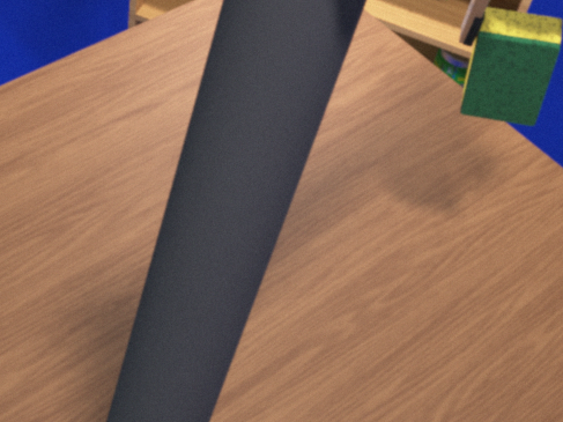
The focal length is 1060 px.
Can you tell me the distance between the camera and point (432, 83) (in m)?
1.309

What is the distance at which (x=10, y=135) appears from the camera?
1148 mm

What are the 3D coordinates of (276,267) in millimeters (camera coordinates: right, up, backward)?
(-5, -58, -1091)

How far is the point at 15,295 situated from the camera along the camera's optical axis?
1019 mm

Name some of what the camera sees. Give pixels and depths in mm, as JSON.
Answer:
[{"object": "sponge", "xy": [511, 66], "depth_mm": 849}]

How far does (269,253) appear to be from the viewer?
1.472 feet

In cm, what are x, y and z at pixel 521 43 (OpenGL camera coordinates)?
(18.7, 13.0, -82.6)

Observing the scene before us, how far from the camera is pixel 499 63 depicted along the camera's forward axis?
0.848 meters

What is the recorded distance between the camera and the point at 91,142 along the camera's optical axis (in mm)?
1160

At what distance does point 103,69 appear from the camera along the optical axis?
1.235 m

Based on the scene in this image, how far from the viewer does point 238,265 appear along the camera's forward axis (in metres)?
0.435
